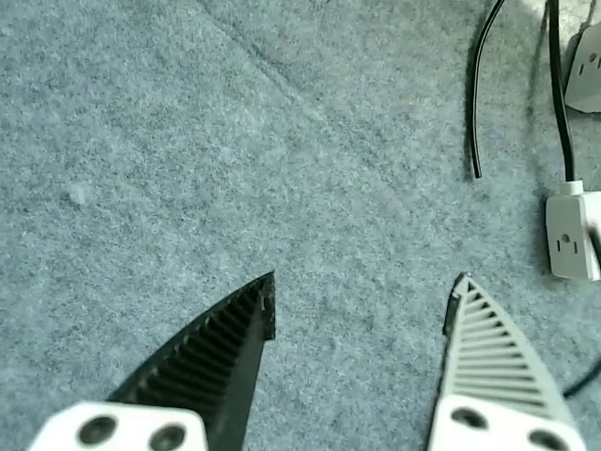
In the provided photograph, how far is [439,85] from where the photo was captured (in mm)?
245

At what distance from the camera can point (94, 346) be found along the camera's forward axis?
220mm

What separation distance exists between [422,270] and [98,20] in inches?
8.63

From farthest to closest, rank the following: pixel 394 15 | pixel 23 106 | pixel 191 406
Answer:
pixel 394 15, pixel 23 106, pixel 191 406

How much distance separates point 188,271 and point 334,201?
88 millimetres

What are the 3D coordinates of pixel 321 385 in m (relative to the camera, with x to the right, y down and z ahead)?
(0.012, 0.090, 0.239)

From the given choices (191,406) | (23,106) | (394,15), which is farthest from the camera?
(394,15)

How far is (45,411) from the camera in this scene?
8.53 inches

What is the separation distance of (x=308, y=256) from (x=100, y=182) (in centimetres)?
11.6

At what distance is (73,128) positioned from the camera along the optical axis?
0.217 meters

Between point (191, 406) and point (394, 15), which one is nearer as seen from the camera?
point (191, 406)

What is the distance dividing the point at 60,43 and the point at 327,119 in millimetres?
142

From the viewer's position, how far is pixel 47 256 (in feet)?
0.709

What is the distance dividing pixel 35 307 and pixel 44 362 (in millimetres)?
28

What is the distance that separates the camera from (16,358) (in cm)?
21.4

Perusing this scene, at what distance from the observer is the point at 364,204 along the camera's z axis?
0.787 feet

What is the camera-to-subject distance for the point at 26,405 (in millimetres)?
215

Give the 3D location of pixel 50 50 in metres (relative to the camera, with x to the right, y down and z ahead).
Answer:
(-0.126, -0.088, 0.214)

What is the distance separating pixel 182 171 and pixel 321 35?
0.350ft

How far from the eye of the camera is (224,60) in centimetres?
22.7

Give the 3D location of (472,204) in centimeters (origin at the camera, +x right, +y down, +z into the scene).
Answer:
(10.1, -1.3, 25.0)

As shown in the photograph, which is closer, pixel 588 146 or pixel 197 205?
pixel 197 205

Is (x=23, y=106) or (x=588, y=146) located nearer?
(x=23, y=106)
